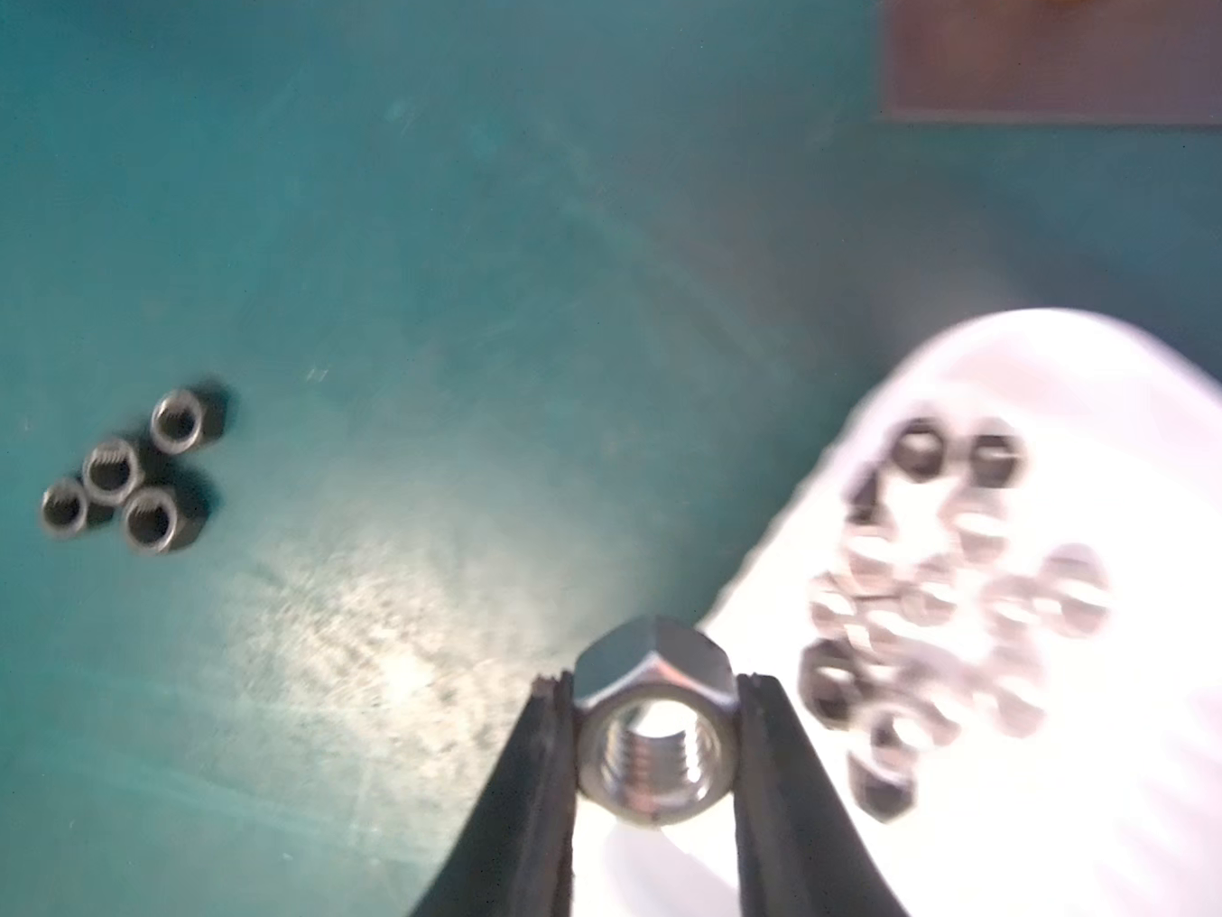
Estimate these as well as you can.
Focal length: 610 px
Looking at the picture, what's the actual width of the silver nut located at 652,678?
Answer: Around 2.1 cm, I'd say.
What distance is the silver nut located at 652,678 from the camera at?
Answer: It's roughly 8.4 cm from the lens.
